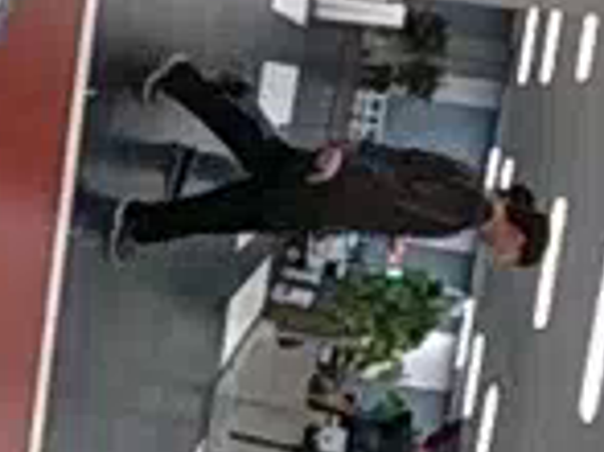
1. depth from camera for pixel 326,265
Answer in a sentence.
In camera coordinates, pixel 326,265 has a depth of 9.80 m.
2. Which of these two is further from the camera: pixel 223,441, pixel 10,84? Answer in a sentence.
Measured from the camera, the farther of pixel 223,441 and pixel 10,84 is pixel 223,441.
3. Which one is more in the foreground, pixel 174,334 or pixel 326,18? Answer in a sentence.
Measured from the camera, the closer of pixel 174,334 and pixel 326,18 is pixel 174,334.
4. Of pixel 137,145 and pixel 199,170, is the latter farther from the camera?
yes
